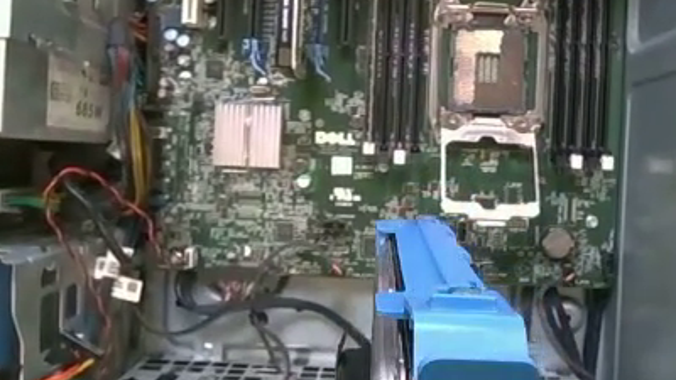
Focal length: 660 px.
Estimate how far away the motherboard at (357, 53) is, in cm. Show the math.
Physical size ≈ 31.3 cm
Edge pixels: (150, 46), (621, 63)
Size in the image = √((621 - 150)² + (63 - 46)²) = 471 px
Depth = focal length · physical size / size in the image = 660 · 31.3 / 471 = 43.9 cm
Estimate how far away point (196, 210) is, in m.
0.443
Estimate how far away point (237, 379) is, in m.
0.419
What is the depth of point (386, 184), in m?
0.444
